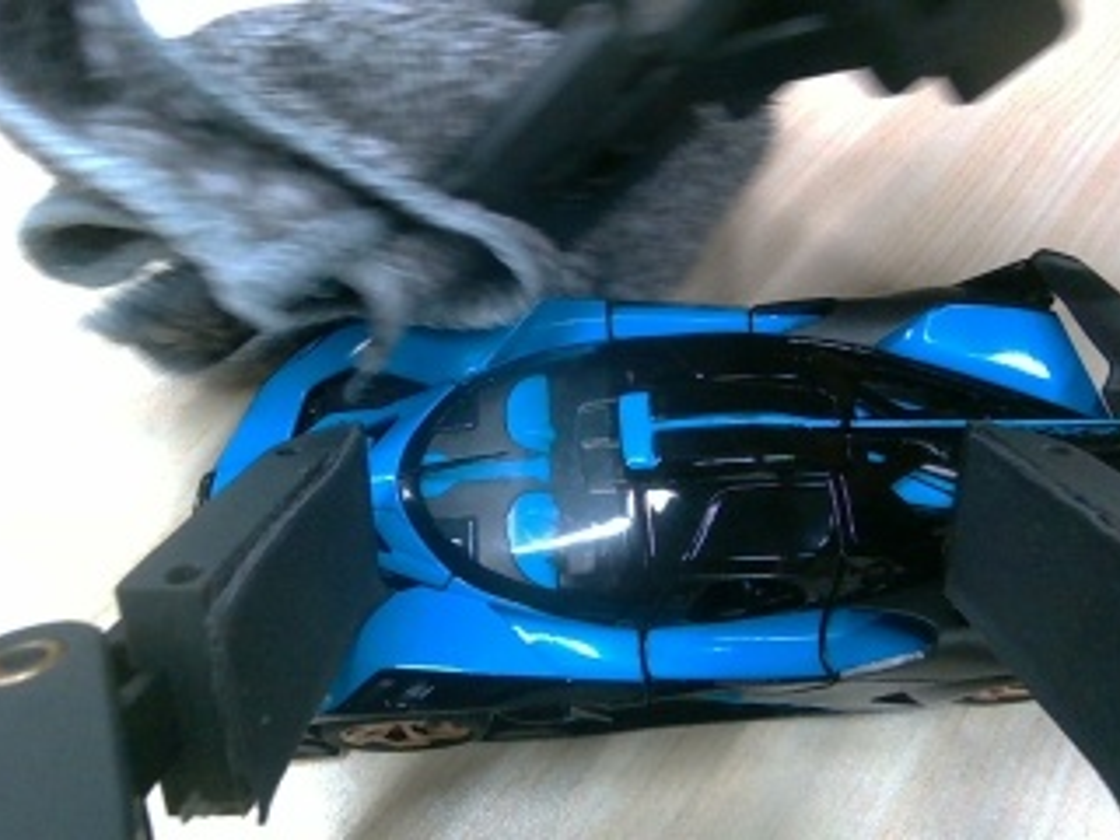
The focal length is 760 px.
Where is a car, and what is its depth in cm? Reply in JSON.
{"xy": [666, 470], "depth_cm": 10.0}
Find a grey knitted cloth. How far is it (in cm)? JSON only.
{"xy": [246, 145], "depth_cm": 9.3}
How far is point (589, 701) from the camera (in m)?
0.10
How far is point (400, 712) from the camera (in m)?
0.09
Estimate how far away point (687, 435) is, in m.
0.10
